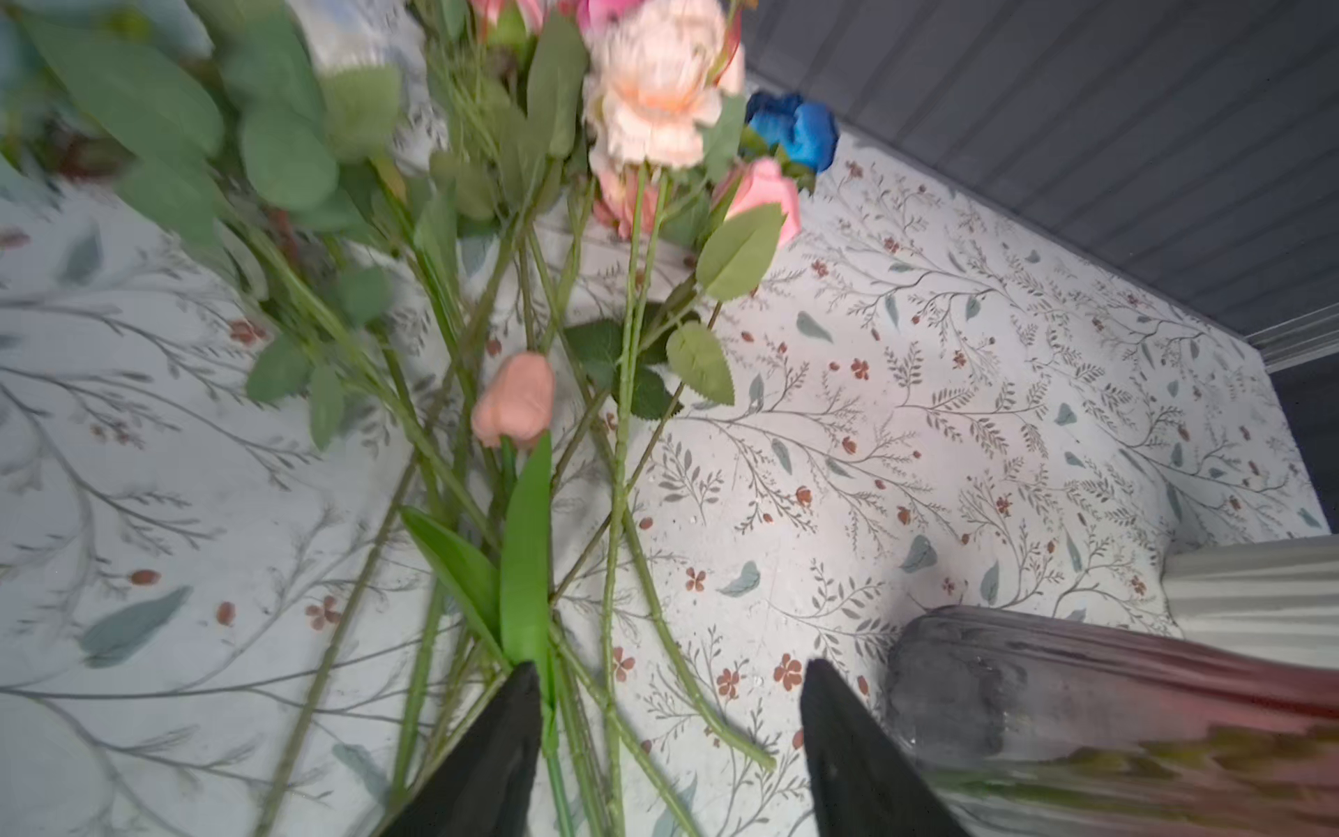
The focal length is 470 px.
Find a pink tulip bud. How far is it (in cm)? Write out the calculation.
Position in the image: (513, 411)
Edge pixels: (509, 437), (519, 354)
Apparent size = √((519 - 509)² + (437 - 354)²) = 84 px
True size ≈ 3.7 cm
Depth = focal length × true size / apparent size = 470 × 3.7 / 84 = 20.7 cm
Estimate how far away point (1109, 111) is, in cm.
42.8
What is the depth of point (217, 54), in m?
0.20
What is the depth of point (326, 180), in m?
0.18
